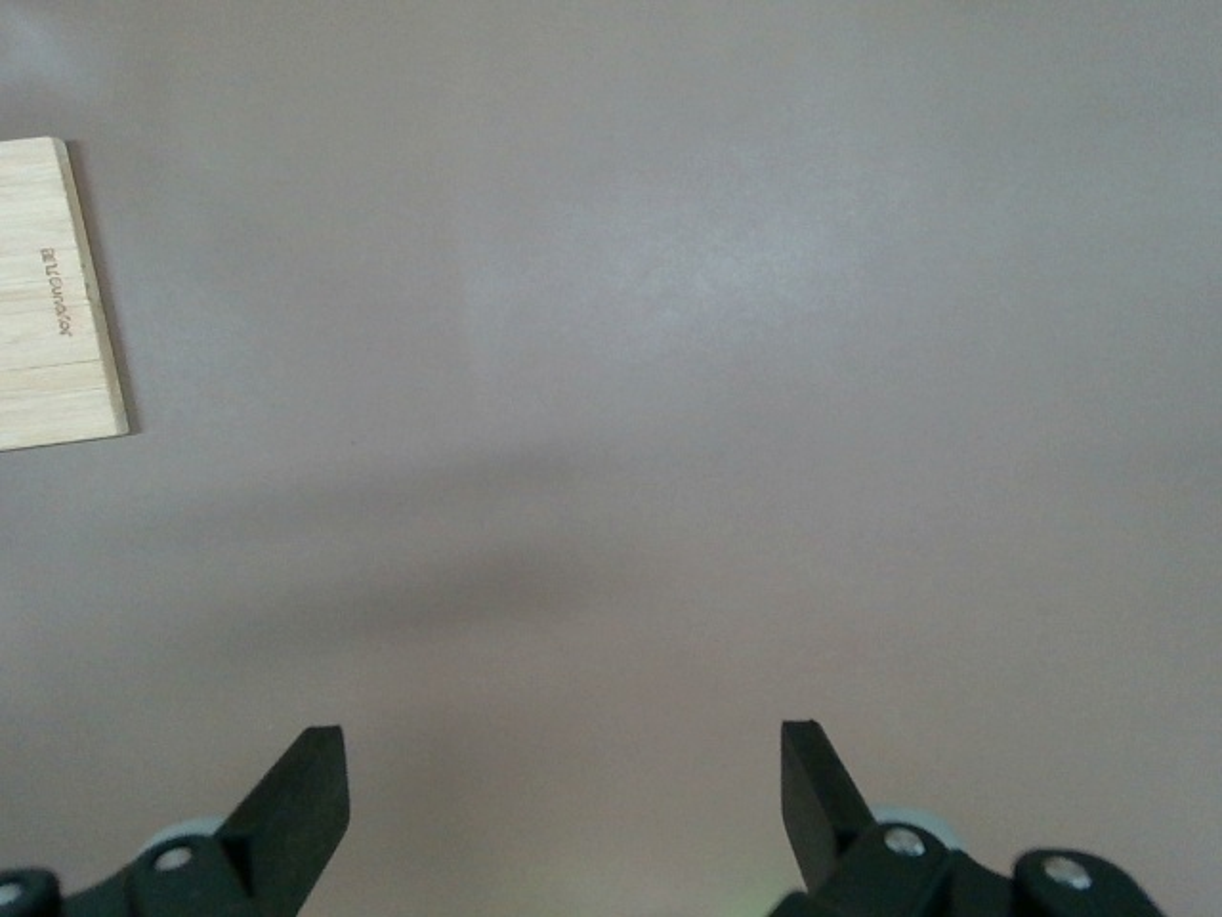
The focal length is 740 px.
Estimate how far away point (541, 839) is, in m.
0.69
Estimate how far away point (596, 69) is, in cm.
58.7
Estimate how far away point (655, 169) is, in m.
0.60
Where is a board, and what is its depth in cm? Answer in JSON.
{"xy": [62, 396], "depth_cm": 60.0}
